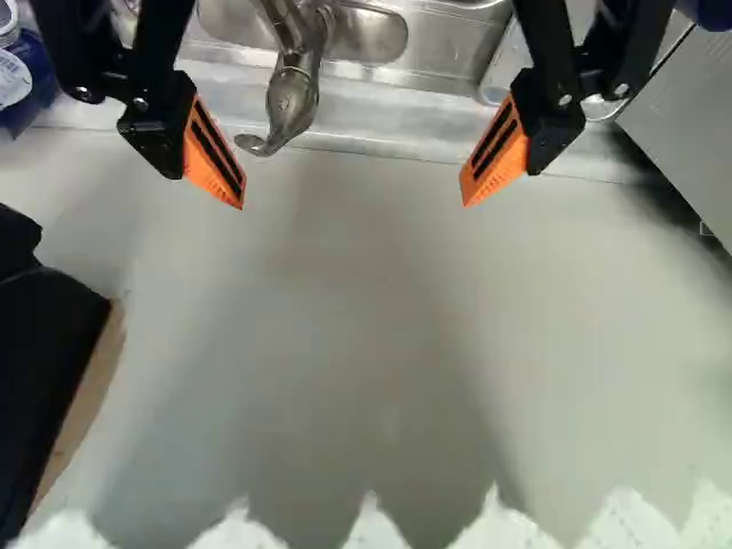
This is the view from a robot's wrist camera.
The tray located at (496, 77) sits 15.4 in from the camera.
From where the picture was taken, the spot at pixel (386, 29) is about 13.6 in away.
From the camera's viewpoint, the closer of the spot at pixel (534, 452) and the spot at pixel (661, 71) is the spot at pixel (534, 452).
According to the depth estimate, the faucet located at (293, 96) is 9.6 in from the camera.
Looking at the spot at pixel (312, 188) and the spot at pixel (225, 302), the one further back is the spot at pixel (312, 188).
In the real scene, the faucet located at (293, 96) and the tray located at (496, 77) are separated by 12.7 in, point to point.
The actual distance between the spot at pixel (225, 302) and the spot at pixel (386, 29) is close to 15.1 in.
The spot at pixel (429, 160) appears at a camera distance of 16.0 in.
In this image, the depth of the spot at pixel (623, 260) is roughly 13.9 in.
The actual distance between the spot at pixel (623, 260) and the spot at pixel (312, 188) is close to 16.3 in.
